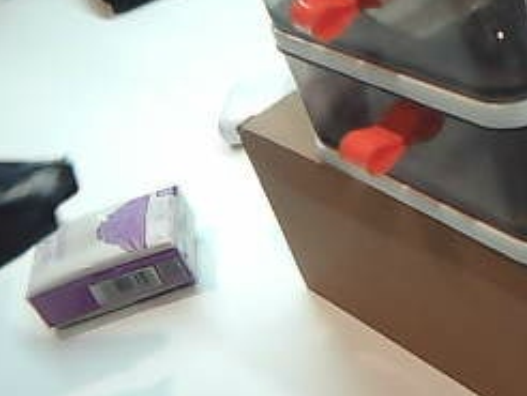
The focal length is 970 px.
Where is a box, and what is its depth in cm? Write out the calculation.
Pixel: (121, 257)
Opposite edges: (28, 286), (193, 231)
Span in pixels = √((193 - 28)² + (286 - 231)²) = 174 px
Physical span ≈ 8.0 cm
Depth = focal length × physical span / span in pixels = 970 × 8.0 / 174 = 44.6 cm
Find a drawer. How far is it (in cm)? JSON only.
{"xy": [510, 178], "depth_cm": 28.1}
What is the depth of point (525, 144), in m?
0.269
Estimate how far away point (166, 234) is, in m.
0.463
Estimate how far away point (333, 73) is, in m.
0.329
